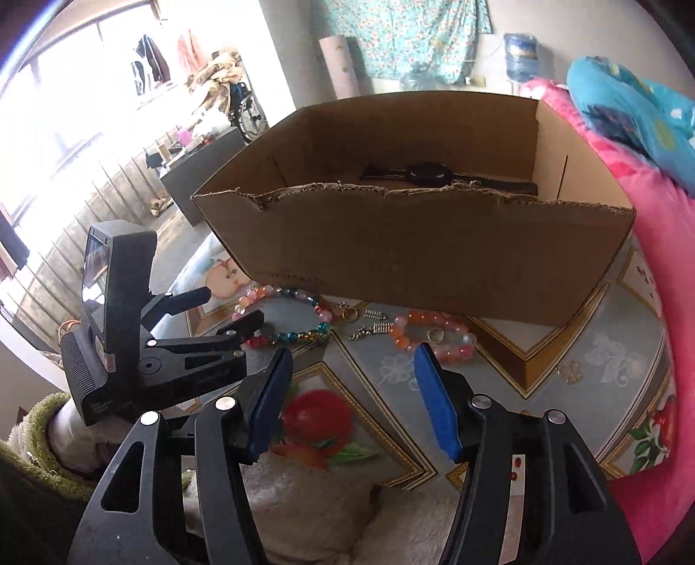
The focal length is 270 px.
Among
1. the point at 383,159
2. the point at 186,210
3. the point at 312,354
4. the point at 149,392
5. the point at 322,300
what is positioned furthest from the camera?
the point at 186,210

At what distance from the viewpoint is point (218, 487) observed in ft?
0.134

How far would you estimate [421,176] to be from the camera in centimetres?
30.5

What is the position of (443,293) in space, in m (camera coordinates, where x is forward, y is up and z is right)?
(0.178, -0.005, 0.061)

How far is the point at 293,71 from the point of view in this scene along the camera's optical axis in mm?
1389

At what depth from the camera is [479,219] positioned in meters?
0.112

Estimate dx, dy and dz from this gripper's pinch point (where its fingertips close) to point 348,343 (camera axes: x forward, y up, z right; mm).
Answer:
(80, -10, -7)

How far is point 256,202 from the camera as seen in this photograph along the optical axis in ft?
0.502

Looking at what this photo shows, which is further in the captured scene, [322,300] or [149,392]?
[322,300]

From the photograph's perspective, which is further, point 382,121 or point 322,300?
point 382,121

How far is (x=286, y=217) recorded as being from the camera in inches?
6.17

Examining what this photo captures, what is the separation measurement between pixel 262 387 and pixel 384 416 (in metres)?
0.111

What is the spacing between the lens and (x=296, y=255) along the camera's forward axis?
0.193 metres

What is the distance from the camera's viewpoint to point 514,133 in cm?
24.0

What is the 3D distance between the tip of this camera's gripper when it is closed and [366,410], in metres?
0.067

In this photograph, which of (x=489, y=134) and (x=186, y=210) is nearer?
(x=489, y=134)

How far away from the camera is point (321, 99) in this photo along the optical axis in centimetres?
170.4

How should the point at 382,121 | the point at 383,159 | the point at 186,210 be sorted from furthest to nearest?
the point at 186,210 → the point at 383,159 → the point at 382,121

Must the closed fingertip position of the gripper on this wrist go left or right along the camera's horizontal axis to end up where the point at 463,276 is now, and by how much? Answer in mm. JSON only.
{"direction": "right", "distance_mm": 65}

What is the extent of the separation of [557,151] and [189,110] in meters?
2.286

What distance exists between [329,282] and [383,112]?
23.6cm

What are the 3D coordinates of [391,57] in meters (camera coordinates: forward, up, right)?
(1.451, 1.725, 0.273)

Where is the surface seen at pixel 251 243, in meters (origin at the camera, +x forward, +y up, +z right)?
(0.199, 0.033, -0.083)

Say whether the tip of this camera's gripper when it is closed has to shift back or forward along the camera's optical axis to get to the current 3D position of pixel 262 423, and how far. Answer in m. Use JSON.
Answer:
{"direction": "back", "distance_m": 0.056}

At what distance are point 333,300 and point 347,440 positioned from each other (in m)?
0.120

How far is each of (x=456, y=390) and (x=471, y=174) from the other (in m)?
0.314

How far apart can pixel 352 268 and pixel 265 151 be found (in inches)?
6.91
